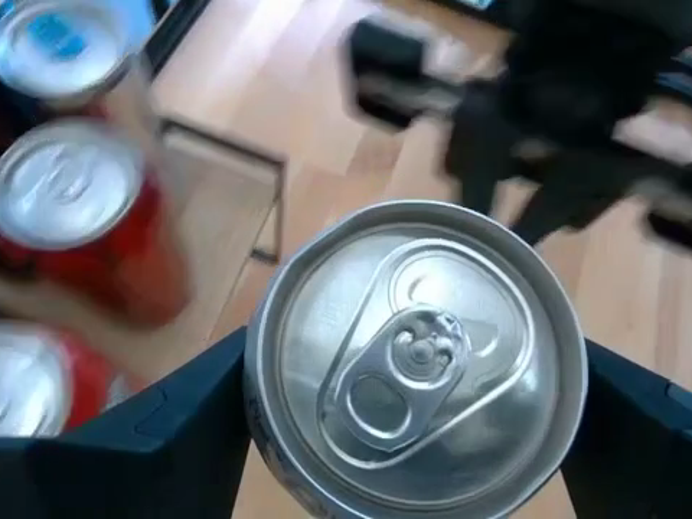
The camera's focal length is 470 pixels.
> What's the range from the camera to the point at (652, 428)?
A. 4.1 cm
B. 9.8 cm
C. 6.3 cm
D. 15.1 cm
C
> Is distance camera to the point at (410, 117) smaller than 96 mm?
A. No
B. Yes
A
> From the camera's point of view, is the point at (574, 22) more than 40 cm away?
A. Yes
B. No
B
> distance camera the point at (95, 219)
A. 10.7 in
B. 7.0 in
B
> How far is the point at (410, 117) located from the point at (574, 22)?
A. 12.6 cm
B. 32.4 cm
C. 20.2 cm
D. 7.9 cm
D
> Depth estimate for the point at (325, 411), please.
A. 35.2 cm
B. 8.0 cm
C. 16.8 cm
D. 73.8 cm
B
